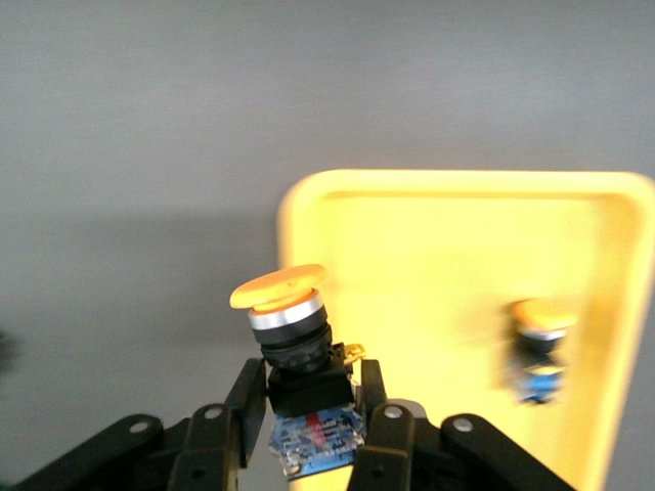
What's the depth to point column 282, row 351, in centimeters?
14.5 cm.
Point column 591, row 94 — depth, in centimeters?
Close to 27.8 cm.
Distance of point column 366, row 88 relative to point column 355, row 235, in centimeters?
Roughly 10.9 cm.
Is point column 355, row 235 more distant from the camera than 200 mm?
yes
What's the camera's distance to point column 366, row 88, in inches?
About 11.2 in from the camera.
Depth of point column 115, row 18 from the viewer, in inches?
Approximately 10.9 in.
